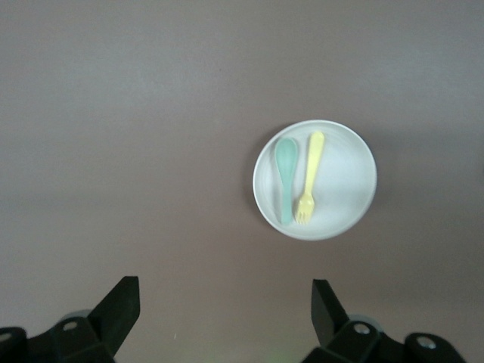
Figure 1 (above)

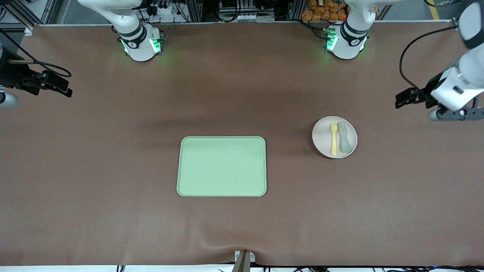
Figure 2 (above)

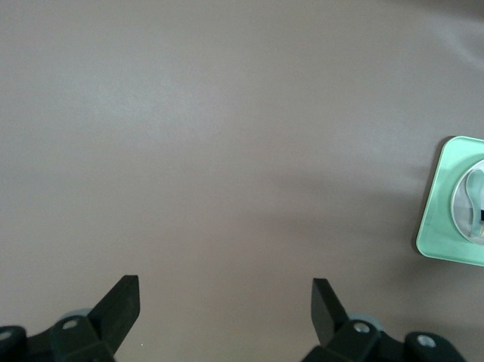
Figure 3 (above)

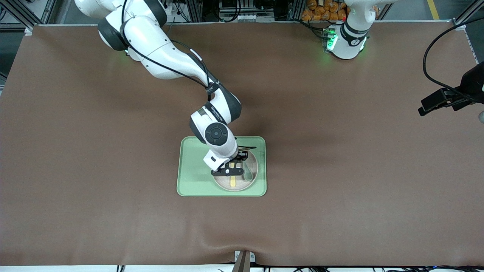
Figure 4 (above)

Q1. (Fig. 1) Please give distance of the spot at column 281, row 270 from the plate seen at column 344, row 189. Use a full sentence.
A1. The distance from the spot at column 281, row 270 to the plate seen at column 344, row 189 is 18.6 cm.

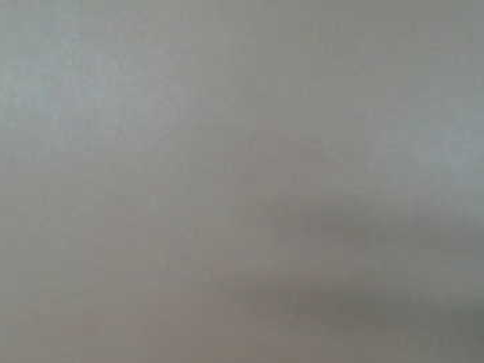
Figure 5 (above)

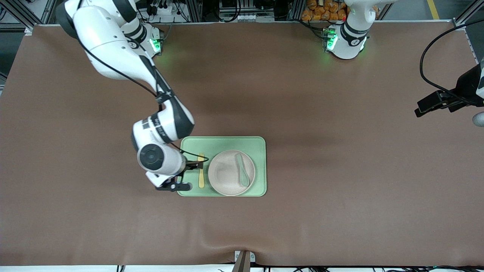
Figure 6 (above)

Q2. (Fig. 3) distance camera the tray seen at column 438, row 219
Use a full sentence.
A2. The camera's distance to the tray seen at column 438, row 219 comes out to 62.3 cm.

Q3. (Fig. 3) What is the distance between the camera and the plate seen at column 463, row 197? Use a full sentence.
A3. Measured from the camera, the plate seen at column 463, row 197 is 61.2 cm away.

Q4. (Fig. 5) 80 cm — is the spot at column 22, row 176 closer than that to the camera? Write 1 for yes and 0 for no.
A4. 1

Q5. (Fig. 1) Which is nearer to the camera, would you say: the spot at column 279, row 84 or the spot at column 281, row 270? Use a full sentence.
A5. The nearer to the camera, of the spot at column 279, row 84 and the spot at column 281, row 270, is the spot at column 279, row 84.

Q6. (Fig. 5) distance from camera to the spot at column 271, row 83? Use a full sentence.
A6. The depth of the spot at column 271, row 83 is 59.7 cm.

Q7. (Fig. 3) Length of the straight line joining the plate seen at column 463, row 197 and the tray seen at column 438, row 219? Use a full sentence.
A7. The distance separating the plate seen at column 463, row 197 and the tray seen at column 438, row 219 is roughly 6.6 cm.

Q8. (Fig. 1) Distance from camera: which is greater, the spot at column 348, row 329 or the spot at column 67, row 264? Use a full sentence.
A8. Seen from the camera, of the spot at column 348, row 329 and the spot at column 67, row 264 the further one is the spot at column 67, row 264.

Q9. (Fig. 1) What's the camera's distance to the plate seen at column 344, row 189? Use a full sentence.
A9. Measured from the camera, the plate seen at column 344, row 189 is 49.6 cm away.

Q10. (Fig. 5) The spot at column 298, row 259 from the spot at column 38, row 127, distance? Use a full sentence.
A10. The spot at column 298, row 259 and the spot at column 38, row 127 sit about 33.0 cm from each other.

